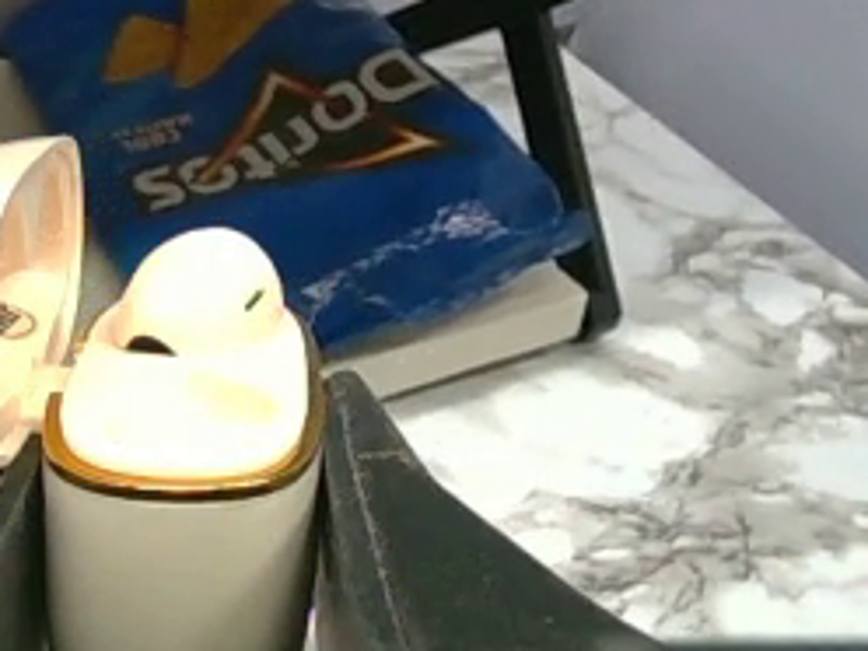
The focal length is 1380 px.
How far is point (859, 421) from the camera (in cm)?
63.6
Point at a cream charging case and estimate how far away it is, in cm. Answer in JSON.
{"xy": [180, 575], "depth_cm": 10.2}
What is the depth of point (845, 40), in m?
0.790
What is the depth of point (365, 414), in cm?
13.1
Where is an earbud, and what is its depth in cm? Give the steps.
Pixel: (211, 288)
Edge pixels: (127, 292), (281, 292)
Span in pixels = 281 - 127 = 154 px
Physical span ~ 1.5 cm
Depth = focal length * physical span / span in pixels = 1380 * 1.5 / 154 = 13.4 cm
